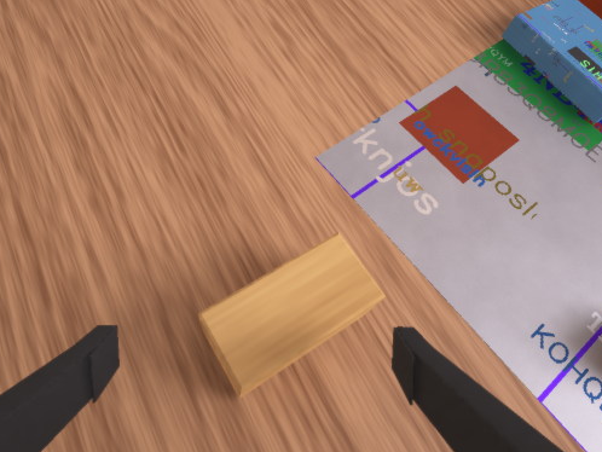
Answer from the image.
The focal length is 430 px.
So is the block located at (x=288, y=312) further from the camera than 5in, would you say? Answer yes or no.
Yes.
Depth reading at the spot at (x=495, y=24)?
From the lens, the spot at (x=495, y=24) is about 13.6in away.
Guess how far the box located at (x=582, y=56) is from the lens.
The distance between the lens and the box located at (x=582, y=56) is 12.2in.
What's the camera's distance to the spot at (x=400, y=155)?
In camera coordinates, the spot at (x=400, y=155) has a depth of 11.0in.
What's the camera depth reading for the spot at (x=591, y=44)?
From the viewpoint of this photo, the spot at (x=591, y=44) is 12.5in away.
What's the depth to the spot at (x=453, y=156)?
Seen from the camera, the spot at (x=453, y=156) lies at a depth of 11.2in.
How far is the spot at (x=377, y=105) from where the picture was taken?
In camera coordinates, the spot at (x=377, y=105) has a depth of 11.6in.
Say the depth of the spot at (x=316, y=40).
As far as I can tell, the spot at (x=316, y=40) is 12.3in from the camera.
